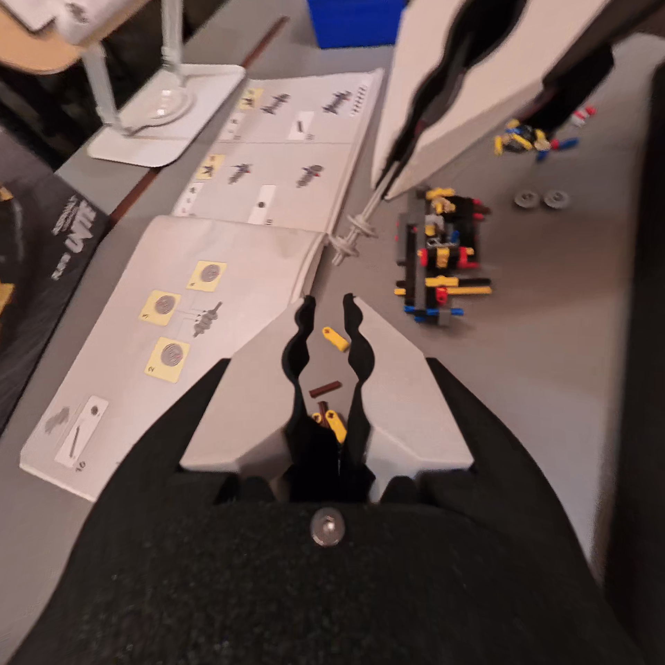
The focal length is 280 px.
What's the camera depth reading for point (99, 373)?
9.7 in

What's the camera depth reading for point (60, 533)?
7.9 in

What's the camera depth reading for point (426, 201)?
10.5 in

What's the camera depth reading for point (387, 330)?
4.3 in

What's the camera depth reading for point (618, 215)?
9.1 in

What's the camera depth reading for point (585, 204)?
9.4 in

